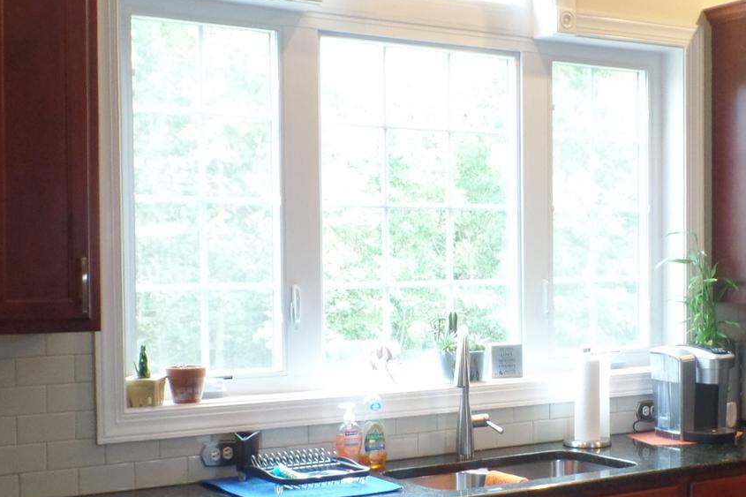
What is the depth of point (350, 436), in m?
3.611
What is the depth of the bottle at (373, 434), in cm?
366.7
